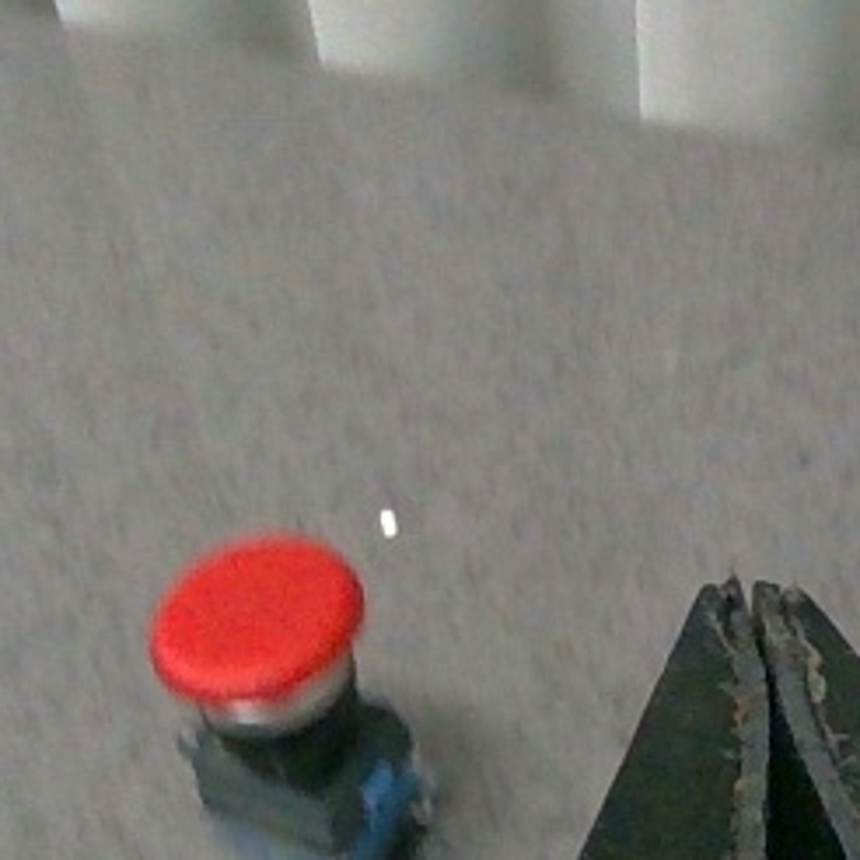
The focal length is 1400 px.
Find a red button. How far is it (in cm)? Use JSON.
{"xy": [263, 613], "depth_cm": 24.7}
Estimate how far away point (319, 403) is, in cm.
42.5
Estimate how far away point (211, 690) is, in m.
0.237
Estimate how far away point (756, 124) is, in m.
0.566
